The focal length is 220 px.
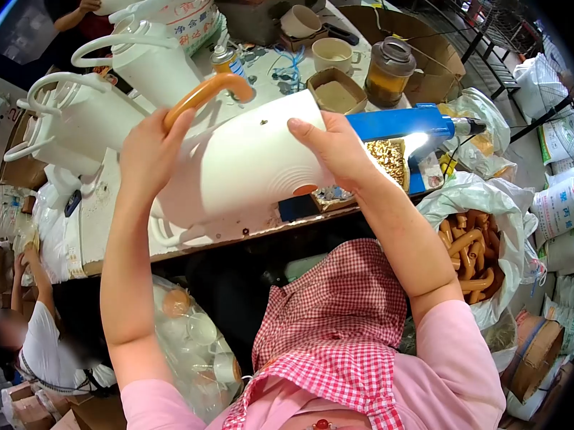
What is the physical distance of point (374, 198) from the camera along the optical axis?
0.25 meters

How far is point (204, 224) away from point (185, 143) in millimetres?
141

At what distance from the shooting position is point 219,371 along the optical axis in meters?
0.51

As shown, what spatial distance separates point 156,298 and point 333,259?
1.918 ft

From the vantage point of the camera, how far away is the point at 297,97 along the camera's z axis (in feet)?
0.93

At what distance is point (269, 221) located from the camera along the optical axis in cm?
49.1

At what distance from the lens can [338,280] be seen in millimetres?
535

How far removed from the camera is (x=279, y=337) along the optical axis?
45.9cm

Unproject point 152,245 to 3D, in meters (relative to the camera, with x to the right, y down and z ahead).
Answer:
(-0.364, 0.082, 0.516)

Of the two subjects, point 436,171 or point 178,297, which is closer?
point 436,171

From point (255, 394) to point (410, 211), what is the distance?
309 mm

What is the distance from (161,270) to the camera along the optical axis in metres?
1.08

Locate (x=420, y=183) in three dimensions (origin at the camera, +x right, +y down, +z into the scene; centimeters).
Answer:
(32.1, -7.8, 45.4)

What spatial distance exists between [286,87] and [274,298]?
1.866ft

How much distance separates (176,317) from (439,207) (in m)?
0.77

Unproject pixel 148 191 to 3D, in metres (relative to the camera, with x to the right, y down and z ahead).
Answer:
(-0.152, -0.028, 0.209)

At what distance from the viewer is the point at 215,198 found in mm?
312

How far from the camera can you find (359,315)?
0.48 meters

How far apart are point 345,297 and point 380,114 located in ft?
1.36
